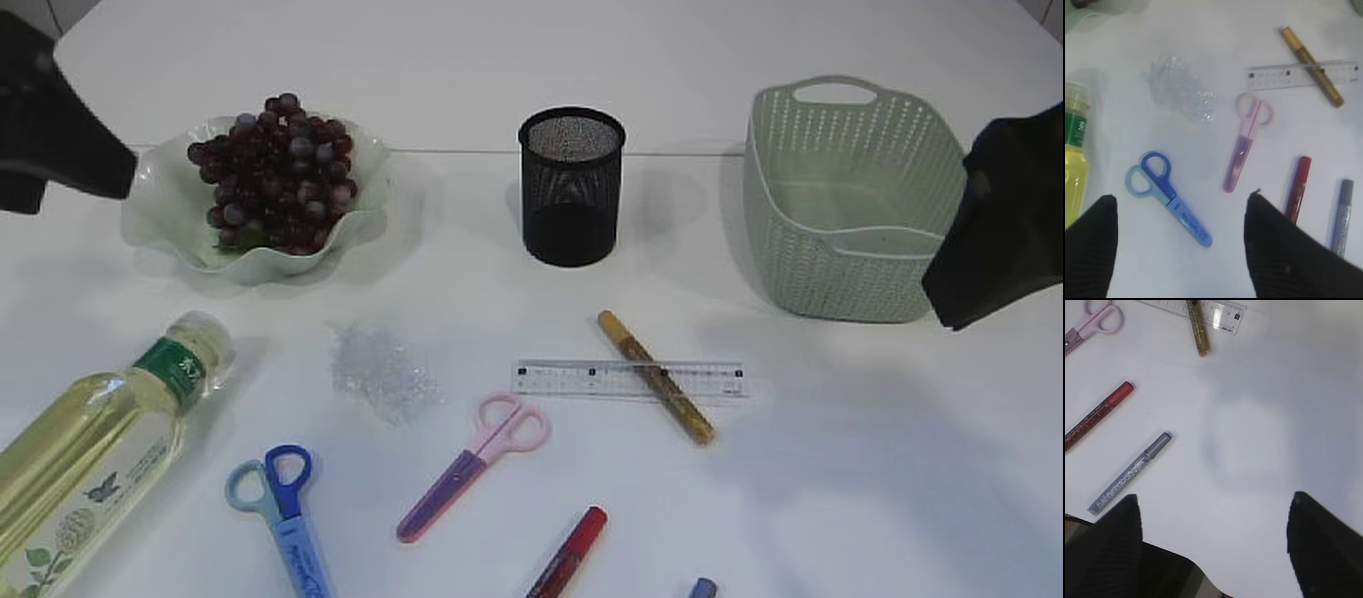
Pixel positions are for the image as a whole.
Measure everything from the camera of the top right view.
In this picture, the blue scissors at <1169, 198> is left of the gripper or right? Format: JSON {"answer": "left"}
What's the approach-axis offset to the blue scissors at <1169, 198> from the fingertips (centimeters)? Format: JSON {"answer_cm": 19.3}
